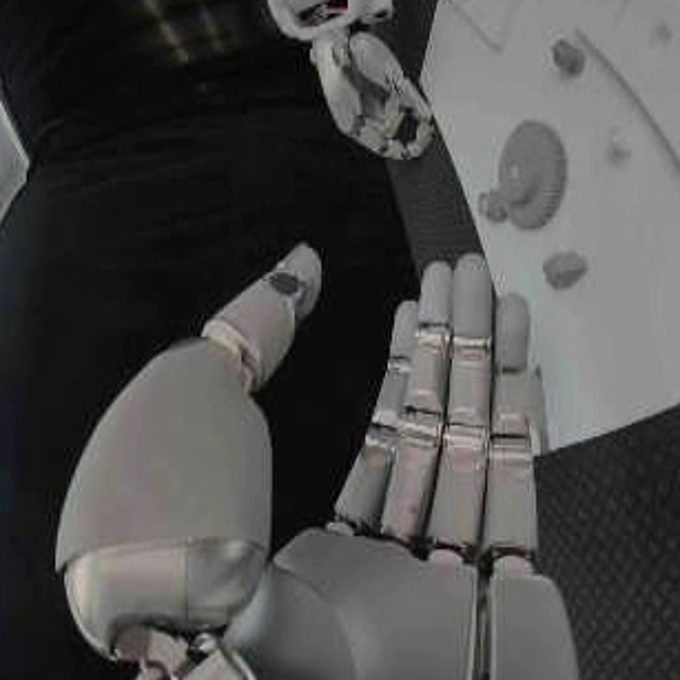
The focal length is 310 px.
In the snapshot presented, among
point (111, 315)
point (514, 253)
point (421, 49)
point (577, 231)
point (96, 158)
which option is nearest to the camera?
point (577, 231)

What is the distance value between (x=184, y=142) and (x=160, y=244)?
0.568m

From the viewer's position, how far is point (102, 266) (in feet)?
2.777

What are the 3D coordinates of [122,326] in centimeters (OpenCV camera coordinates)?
(-63.7, -3.9, 74.4)

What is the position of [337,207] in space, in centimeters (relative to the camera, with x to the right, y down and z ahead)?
(-0.5, -36.3, 99.2)

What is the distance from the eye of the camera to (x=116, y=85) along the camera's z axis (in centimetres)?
108.7

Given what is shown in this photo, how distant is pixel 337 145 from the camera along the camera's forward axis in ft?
3.848

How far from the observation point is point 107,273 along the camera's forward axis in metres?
0.832

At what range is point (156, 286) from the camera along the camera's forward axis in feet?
2.666

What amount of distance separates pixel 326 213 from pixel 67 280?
97.0 cm

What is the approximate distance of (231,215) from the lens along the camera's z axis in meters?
0.954

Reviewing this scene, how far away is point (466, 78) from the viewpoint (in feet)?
0.800

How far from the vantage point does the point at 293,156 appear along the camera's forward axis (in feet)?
3.677

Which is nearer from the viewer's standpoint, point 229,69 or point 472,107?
point 472,107

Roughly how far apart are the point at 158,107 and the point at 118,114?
0.246 metres

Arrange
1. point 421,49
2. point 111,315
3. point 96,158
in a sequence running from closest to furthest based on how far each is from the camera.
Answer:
1. point 421,49
2. point 111,315
3. point 96,158

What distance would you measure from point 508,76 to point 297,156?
1068mm

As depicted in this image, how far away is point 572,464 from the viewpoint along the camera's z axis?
0.160 meters

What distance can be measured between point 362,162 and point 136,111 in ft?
4.148

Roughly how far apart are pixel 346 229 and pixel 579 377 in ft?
2.810

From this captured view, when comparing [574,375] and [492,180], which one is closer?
[574,375]

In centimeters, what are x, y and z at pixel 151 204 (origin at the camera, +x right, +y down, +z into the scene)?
(-72.2, -43.3, 98.8)

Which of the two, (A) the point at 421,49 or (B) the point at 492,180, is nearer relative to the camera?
(B) the point at 492,180
